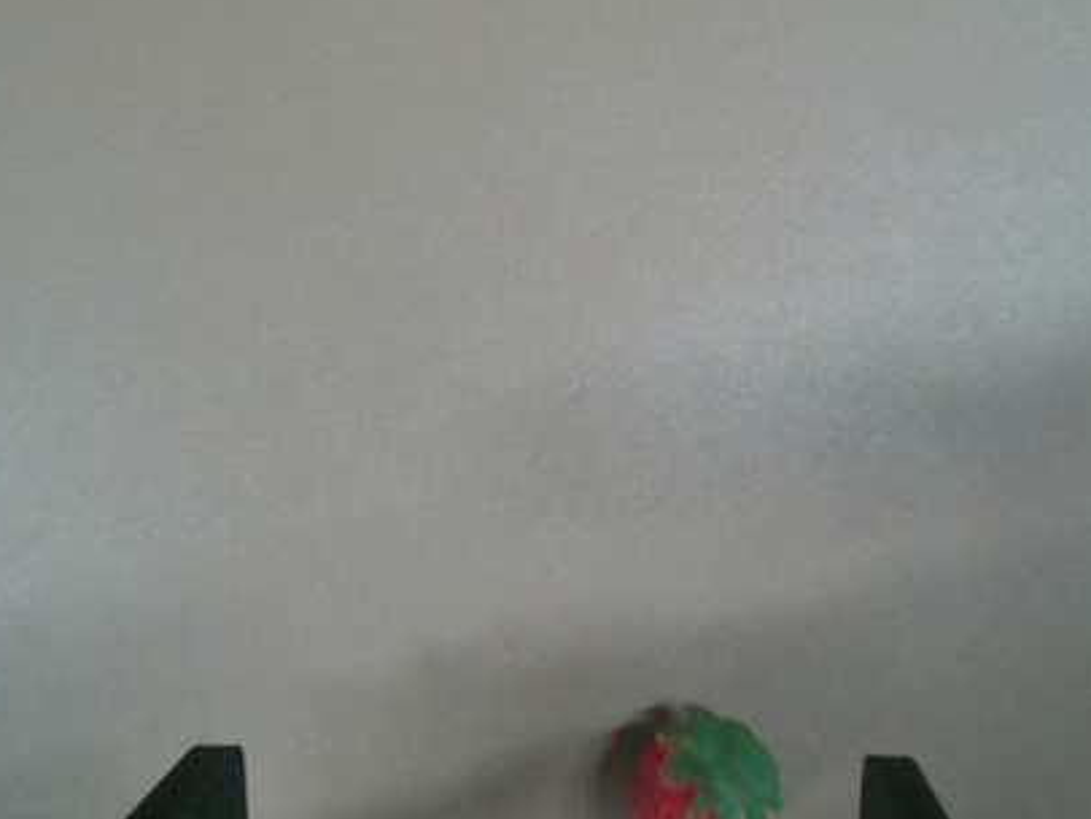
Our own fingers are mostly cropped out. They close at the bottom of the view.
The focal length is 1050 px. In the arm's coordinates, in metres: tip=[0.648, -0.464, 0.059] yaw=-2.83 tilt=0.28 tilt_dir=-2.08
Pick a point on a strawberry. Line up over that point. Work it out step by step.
Strawberry: at (704, 798)
Going straight down, the gripper lands at: (513, 740)
Gap right in the image ≈ 0.035 m
Gap up in the image ≈ -0.008 m
Image right, in the arm's axes = (cos(yaw), sin(yaw)) = (cos(-2.83), sin(-2.83)) = (-0.952, -0.307)
Image up, in the arm's axes = (-sin(yaw), cos(yaw)) = (0.307, -0.952)
Move = gap right · image right + gap up · image up = 0.035 · (-0.952, -0.307) + (-0.008) · (0.307, -0.952) = (-0.036, -0.003) m
New position = tip + move = (0.648, -0.464) + (-0.036, -0.003) = (0.612, -0.467) m
Distance to move = √((-0.036)² + (-0.003)²) = 0.036 m
Lined up to begin with (within 0.02 m)? 0.036 ≥ 0.02, so no
